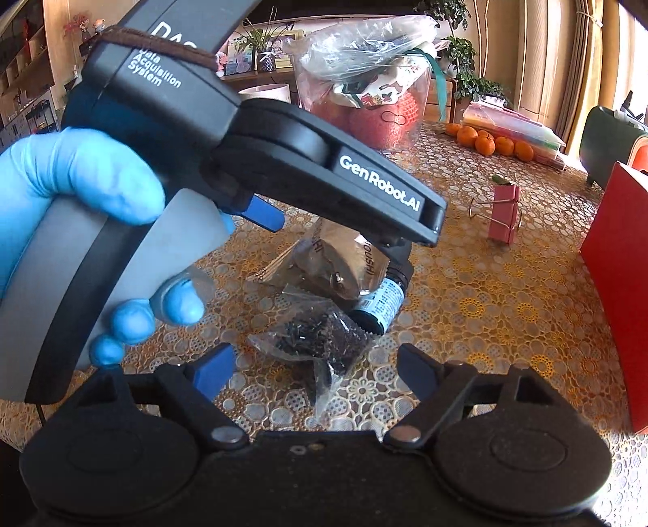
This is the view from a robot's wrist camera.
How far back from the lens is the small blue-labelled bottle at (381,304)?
6.9 in

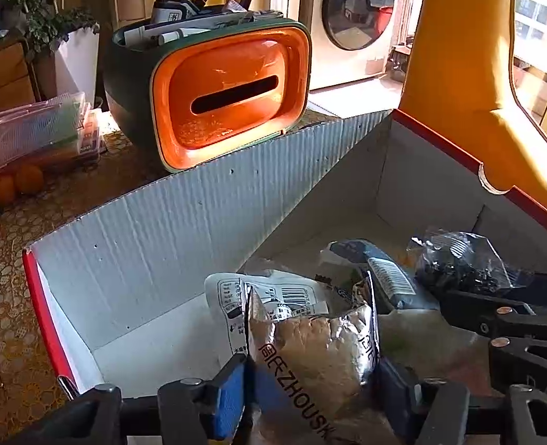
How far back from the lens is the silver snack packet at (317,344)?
4.8 in

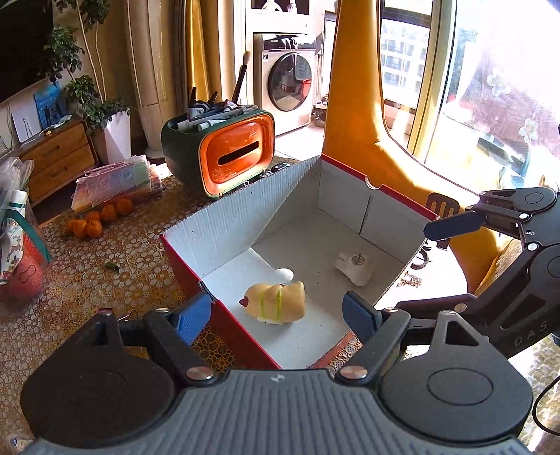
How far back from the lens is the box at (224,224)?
13.3 in

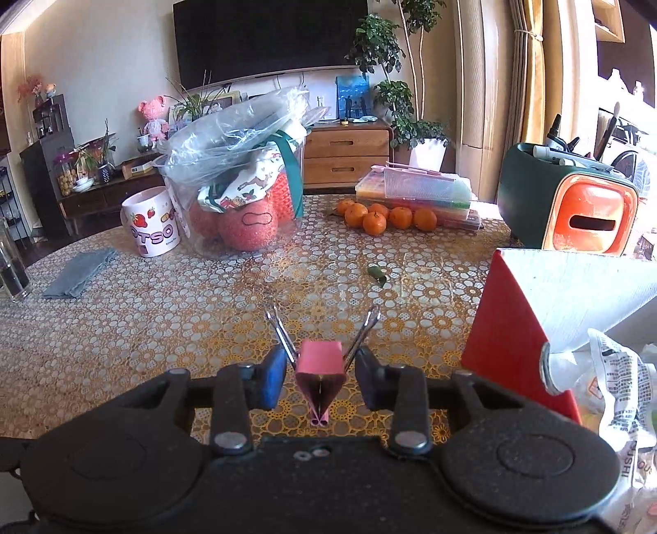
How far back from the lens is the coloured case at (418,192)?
16.9 in

